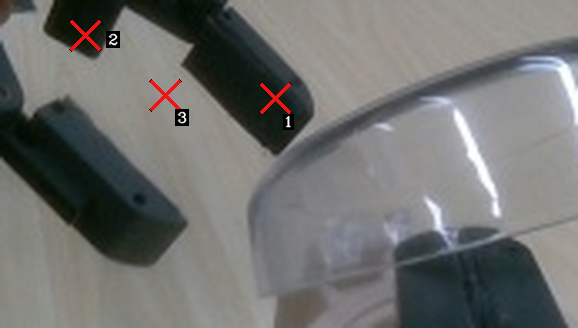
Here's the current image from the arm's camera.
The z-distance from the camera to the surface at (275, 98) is 9 inches.
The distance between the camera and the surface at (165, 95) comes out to 15 inches.
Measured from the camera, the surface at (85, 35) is 10 inches away.
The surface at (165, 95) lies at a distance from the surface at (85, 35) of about 5 inches.
